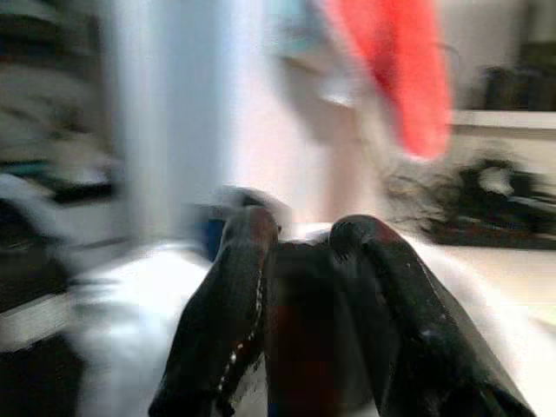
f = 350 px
Which has more distance from the camera: pixel (439, 310) or pixel (314, 157)?
Options: pixel (314, 157) | pixel (439, 310)
pixel (314, 157)
Which has more distance from the camera: pixel (400, 260) or pixel (530, 83)?
Options: pixel (400, 260) | pixel (530, 83)
pixel (530, 83)
Which has more distance from the camera: pixel (35, 324) or pixel (356, 58)?
Options: pixel (35, 324) | pixel (356, 58)
pixel (35, 324)
Estimate the distance that separates pixel (35, 324) and pixel (356, 58).
Options: 79 centimeters | 47 centimeters
47 centimeters
What's the range from the camera to pixel (149, 96)?
Options: 39 centimeters | 19 centimeters | 10 centimeters
39 centimeters
How far apart are pixel (439, 310) and pixel (149, 96) in real space, point to point?
Options: 40 centimeters | 83 centimeters
40 centimeters
